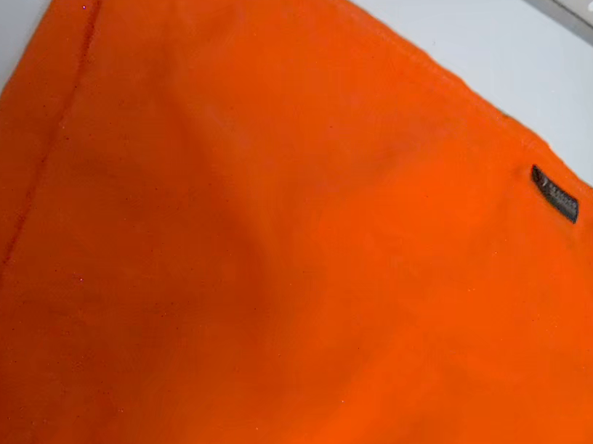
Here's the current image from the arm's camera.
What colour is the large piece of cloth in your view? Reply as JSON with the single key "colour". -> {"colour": "orange"}
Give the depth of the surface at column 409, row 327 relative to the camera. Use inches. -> 7.3 inches
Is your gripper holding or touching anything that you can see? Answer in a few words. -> Not that I can see.
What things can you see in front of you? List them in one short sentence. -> I can see a piece of orange fabric with a small dark tag, lying on a pale surface.
